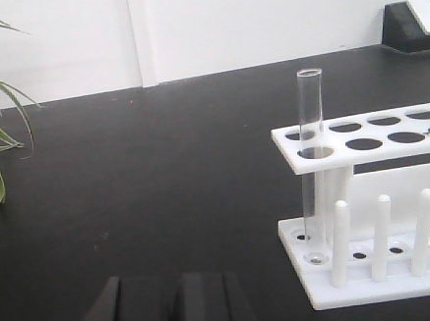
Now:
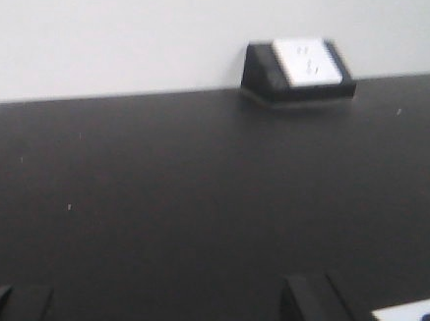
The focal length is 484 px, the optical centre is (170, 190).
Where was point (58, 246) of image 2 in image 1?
[242, 143]
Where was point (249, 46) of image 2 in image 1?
[386, 8]
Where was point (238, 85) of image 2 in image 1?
[379, 42]
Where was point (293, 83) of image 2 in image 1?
[428, 31]
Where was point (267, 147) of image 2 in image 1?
[399, 80]
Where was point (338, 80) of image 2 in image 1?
out of view
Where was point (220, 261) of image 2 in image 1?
hidden
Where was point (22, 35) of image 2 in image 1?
[203, 26]
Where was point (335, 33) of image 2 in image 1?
out of view
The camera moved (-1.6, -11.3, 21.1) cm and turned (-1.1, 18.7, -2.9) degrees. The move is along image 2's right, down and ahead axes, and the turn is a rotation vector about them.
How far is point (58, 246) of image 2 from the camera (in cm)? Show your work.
In image 1: (242, 143)
Lens distortion: small
Without the rotation = (242, 143) rotated by (1.1, -18.7, 2.9) degrees = (85, 133)
Shift in y = 133 - 246 = -113 px
Pixels from centre = 133 - 190 = -57 px
Depth = (focal length * move down - pixels from centre * move ahead) / shift = (484 * (-11.3) - (-57) * 21.1) / (-113) = (-5469.2 - (-1202.7)) / (-113) = -4266.5 / (-113) = 37.8 cm
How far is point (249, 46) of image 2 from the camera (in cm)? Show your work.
In image 1: (386, 8)
Lens distortion: small
Without the rotation = (386, 8) rotated by (1.1, -18.7, 2.9) degrees = (224, 20)
Shift in y = 20 - 46 = -26 px
Pixels from centre = 20 - 190 = -170 px
Depth = (focal length * move down - pixels from centre * move ahead) / shift = (484 * (-11.3) - (-170) * 21.1) / (-26) = (-5469.2 - (-3587)) / (-26) = -1882.2 / (-26) = 72.4 cm
